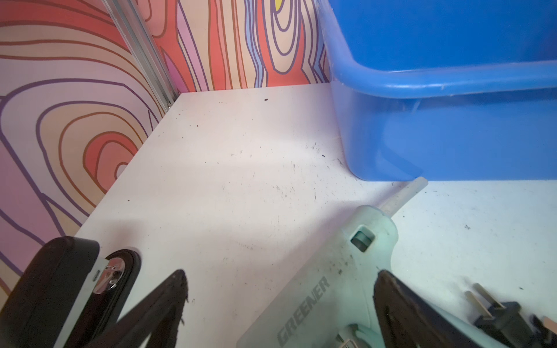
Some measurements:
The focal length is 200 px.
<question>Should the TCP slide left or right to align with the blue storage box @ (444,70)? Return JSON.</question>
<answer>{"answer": "right"}</answer>
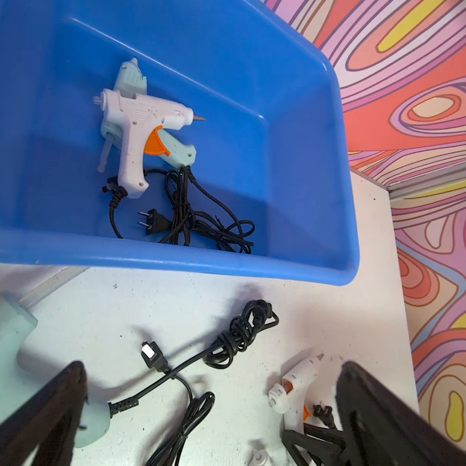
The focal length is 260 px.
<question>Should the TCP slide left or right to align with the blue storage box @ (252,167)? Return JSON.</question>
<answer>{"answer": "right"}</answer>
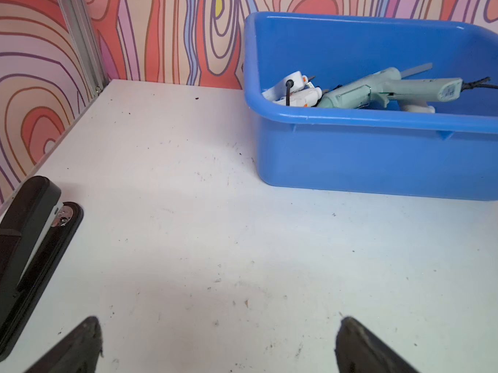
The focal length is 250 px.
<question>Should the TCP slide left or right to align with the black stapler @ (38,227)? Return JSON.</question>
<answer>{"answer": "left"}</answer>
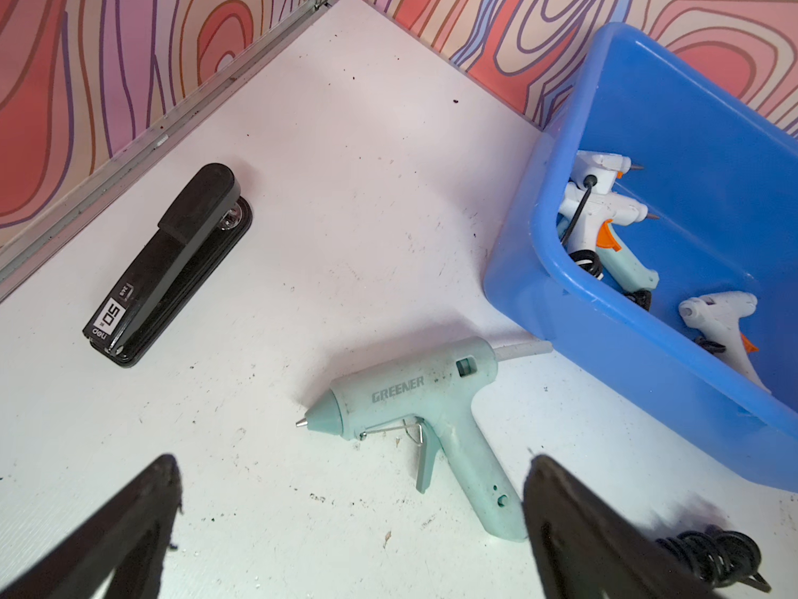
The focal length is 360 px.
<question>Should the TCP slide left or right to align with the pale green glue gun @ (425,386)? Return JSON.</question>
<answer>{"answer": "right"}</answer>
